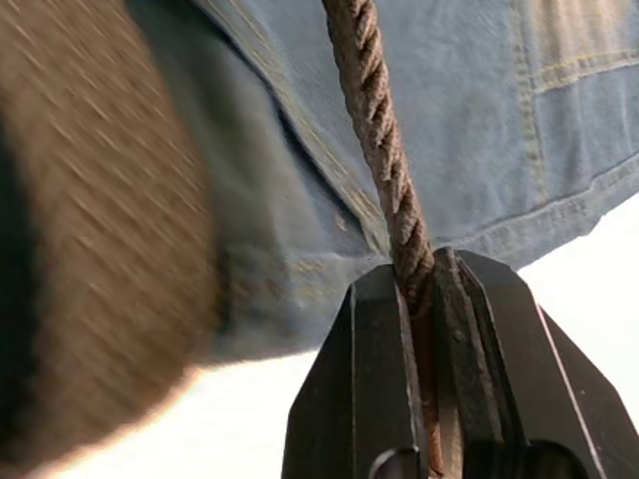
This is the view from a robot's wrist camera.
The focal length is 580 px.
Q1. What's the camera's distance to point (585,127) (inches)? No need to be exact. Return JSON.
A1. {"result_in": 12}

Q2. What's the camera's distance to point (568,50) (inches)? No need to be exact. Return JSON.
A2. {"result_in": 12}

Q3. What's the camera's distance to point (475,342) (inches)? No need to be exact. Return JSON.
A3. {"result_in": 3}

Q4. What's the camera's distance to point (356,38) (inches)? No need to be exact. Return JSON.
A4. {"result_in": 3}

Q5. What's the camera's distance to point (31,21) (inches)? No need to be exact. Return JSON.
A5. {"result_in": 4}

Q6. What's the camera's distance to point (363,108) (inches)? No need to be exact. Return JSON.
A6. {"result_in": 3}

